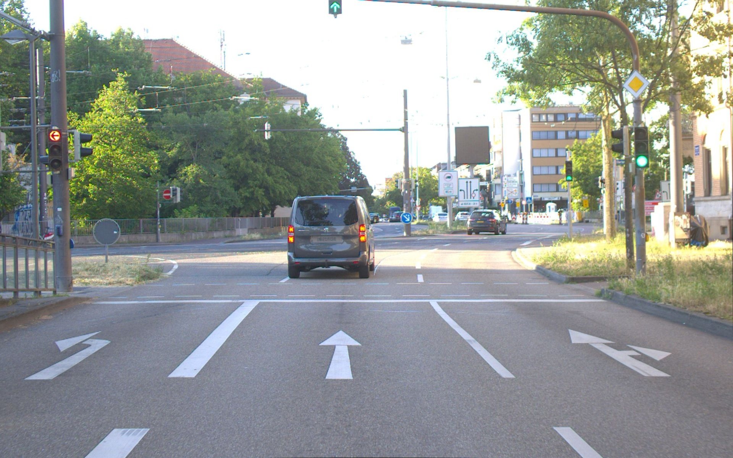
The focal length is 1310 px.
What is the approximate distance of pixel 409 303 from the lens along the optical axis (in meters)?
21.8

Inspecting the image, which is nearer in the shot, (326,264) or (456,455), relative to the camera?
(456,455)

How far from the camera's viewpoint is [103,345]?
15136mm

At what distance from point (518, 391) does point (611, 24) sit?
16.7 metres

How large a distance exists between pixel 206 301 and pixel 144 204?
53.0 metres

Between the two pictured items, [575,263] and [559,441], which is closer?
[559,441]

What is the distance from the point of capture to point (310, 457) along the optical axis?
27.3 ft

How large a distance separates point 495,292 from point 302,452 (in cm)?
1729

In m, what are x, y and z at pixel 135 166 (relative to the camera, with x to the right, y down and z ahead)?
(-13.07, -3.31, 74.88)

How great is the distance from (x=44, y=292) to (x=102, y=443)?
13240 millimetres

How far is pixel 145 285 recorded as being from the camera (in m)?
27.6

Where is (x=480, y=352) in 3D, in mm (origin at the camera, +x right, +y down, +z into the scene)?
(1294, 1415, 14487)

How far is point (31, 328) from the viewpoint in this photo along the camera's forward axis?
688 inches

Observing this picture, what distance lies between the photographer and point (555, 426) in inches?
373

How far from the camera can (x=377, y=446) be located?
8.68m

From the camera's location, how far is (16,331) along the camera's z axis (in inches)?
661

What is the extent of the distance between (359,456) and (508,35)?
21587mm

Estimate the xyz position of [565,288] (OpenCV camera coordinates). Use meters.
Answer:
(4.13, 1.31, 26.73)

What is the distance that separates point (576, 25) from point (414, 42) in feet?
62.7

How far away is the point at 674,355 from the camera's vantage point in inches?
556

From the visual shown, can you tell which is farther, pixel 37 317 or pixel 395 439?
pixel 37 317

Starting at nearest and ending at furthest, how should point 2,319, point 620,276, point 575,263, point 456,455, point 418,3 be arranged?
point 456,455 < point 2,319 < point 418,3 < point 620,276 < point 575,263

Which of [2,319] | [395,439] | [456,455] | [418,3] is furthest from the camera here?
[418,3]
